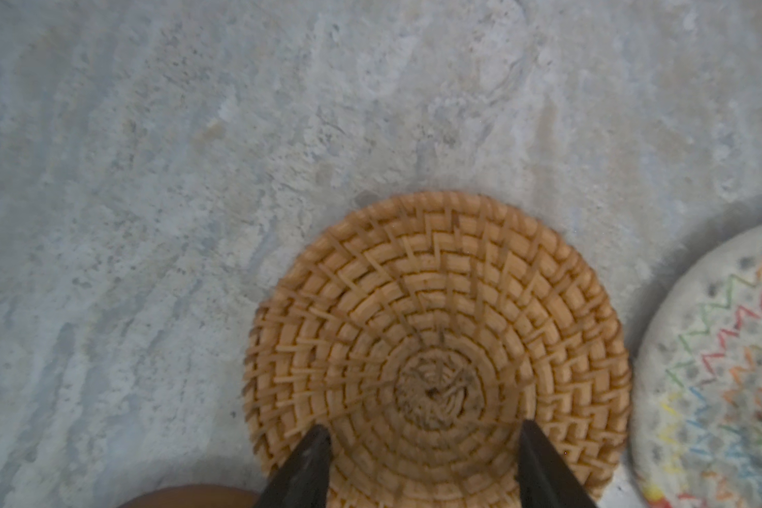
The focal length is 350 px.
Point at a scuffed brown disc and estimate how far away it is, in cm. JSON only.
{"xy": [438, 325], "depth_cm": 9.5}
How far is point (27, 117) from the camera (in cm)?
9.9
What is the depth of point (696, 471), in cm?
9.5
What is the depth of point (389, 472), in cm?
9.7
